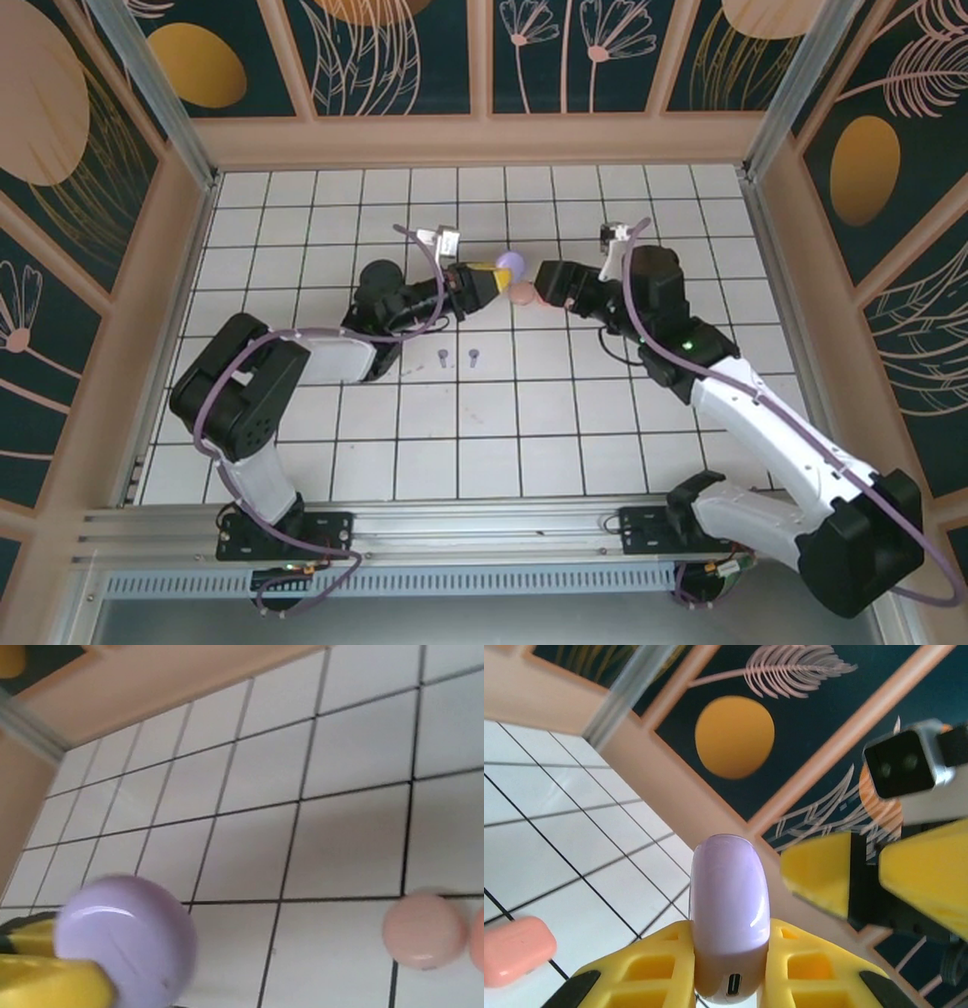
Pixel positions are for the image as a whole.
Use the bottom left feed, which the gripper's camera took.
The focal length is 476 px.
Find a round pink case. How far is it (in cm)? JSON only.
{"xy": [424, 930], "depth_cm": 29.4}
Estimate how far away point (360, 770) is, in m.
0.409
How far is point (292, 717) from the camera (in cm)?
49.7
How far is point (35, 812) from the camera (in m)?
0.809
